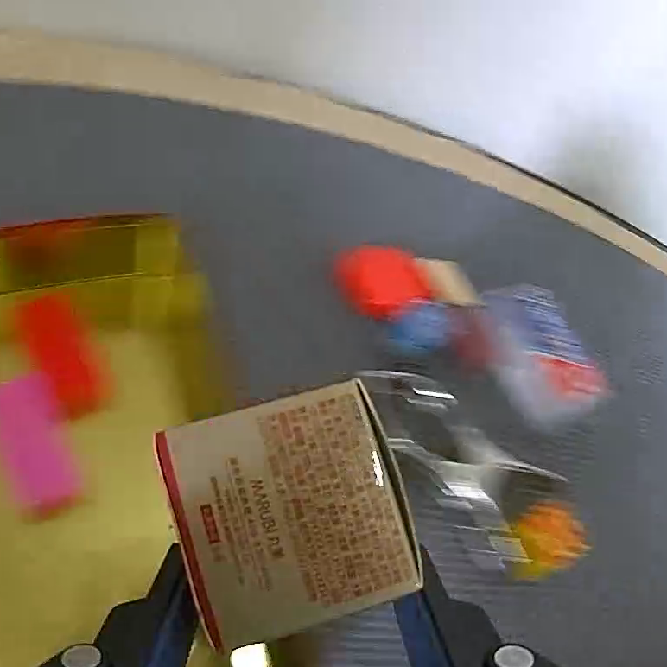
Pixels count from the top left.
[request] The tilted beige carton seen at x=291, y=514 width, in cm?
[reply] ~4.2 cm
